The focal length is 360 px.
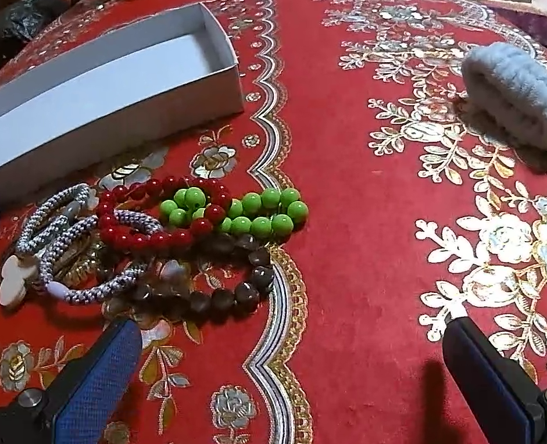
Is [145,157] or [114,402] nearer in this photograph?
[114,402]

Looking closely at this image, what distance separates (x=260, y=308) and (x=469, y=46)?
0.972ft

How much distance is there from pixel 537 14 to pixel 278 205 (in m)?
1.925

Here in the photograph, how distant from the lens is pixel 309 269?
0.148m

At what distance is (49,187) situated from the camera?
218 mm

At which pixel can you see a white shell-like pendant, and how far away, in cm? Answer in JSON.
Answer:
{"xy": [14, 280], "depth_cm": 15.7}

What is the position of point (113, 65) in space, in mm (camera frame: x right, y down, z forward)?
(-176, -169, 337)

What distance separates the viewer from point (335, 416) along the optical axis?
0.108 metres

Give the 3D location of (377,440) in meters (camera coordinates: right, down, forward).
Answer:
(0.034, 0.073, 0.100)

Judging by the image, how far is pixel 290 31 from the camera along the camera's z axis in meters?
0.321

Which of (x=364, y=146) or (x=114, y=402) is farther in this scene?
(x=364, y=146)

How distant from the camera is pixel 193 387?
122mm

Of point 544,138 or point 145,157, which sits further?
point 145,157

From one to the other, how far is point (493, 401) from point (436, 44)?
0.302 metres

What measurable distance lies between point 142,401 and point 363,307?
0.094 metres

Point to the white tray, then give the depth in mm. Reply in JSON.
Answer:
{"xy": [98, 132], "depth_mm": 203}

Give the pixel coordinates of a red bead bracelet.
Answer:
(150, 216)

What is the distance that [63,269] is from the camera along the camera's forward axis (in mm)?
153

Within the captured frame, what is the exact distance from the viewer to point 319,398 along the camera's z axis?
4.47 inches

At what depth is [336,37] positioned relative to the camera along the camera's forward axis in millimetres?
298
